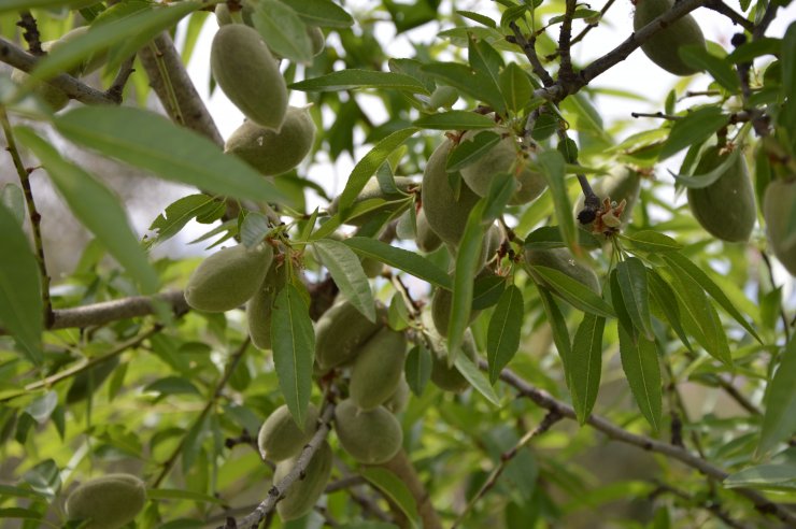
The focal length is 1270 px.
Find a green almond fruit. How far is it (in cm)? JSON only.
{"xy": [249, 74], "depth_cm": 38.8}
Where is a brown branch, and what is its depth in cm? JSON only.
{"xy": [506, 461], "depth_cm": 58.0}
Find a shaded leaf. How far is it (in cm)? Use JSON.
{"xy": [164, 149], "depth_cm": 31.9}
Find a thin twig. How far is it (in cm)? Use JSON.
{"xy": [204, 411], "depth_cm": 56.3}
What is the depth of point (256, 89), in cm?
39.2
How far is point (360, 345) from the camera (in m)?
0.497
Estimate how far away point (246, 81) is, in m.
0.390
